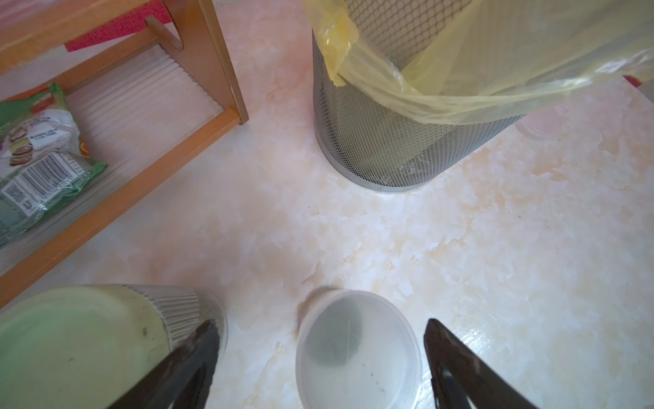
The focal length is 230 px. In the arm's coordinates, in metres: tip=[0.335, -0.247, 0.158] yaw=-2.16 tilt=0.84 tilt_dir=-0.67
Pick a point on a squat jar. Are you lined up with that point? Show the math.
Squat jar: pixel (71, 347)
Spot straight below the gripper: (311, 308)
Error right in the image ~ -0.111 m
Error up in the image ~ -0.007 m
Image right, in the arm's axes = (cos(yaw), sin(yaw)) = (cos(-2.16), sin(-2.16)) = (-0.556, -0.831)
Image up, in the arm's axes = (-sin(yaw), cos(yaw)) = (0.831, -0.556)
Move = error right * image right + error up * image up = -0.111 * (-0.556, -0.831) + (-0.007) * (0.831, -0.556) = (0.056, 0.096) m
Target = tip + move = (0.335, -0.247) + (0.056, 0.096) = (0.391, -0.151) m
Length of the move = sqrt(0.056**2 + 0.096**2) = 0.111 m
Lined up (within 0.02 m)? 0.111 >= 0.02, so no
